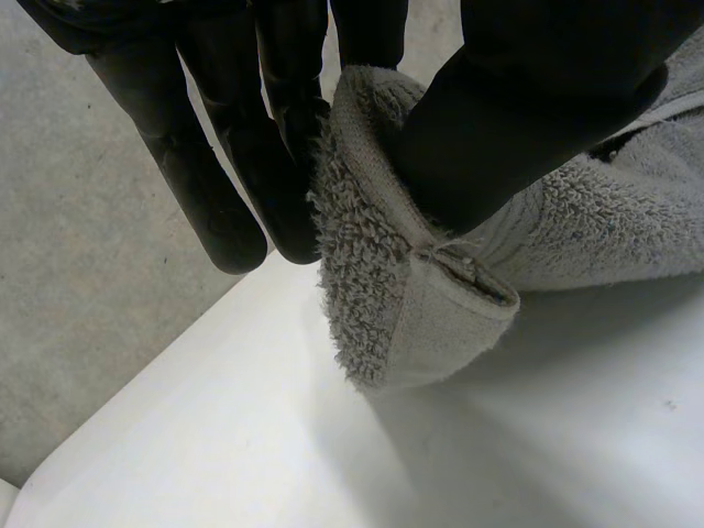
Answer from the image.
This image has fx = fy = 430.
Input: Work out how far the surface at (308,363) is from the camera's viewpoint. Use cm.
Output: That's 36.4 cm.
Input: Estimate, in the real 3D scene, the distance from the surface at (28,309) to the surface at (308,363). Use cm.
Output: ~45.9 cm
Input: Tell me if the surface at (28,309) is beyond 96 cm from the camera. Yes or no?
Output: No
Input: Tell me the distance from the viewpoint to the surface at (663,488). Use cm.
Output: 15.4 cm or so.
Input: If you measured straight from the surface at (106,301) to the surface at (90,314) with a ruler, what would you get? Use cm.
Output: Around 2.6 cm.
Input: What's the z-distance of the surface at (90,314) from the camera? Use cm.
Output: About 61.4 cm.
